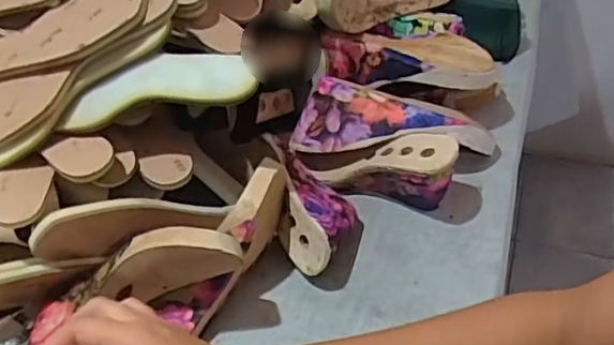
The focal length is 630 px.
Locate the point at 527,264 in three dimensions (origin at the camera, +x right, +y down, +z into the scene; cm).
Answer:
(56.7, 23.4, 159.5)

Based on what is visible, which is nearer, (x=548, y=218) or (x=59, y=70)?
(x=59, y=70)

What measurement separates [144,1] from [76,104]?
0.12 m

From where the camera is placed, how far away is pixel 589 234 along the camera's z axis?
1603mm

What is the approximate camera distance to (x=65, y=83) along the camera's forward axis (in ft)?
2.04

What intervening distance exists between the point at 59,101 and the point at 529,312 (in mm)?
473

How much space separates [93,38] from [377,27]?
0.37m

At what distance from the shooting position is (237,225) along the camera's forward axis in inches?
25.07

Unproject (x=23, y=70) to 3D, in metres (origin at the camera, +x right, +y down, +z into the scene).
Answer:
(-0.275, -0.100, 0.625)

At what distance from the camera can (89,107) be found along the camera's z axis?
62.6cm

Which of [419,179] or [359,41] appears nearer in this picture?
[419,179]

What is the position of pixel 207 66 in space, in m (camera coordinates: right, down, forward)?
(-0.096, -0.103, 0.618)

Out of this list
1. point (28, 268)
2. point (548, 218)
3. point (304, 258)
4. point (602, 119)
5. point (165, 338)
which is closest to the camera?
point (165, 338)

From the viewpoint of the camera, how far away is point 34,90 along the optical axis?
0.62 m

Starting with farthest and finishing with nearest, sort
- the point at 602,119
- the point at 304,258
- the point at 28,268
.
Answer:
the point at 602,119 → the point at 304,258 → the point at 28,268

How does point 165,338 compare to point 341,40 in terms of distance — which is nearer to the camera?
point 165,338

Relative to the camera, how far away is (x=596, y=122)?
1.80 meters

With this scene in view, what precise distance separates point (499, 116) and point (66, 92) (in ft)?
1.73

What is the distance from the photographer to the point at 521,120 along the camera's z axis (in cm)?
82.0

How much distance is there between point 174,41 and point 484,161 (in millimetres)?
395

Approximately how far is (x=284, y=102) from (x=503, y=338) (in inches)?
19.18

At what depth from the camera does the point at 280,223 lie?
2.334 feet

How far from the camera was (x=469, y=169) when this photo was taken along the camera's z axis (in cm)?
77.4
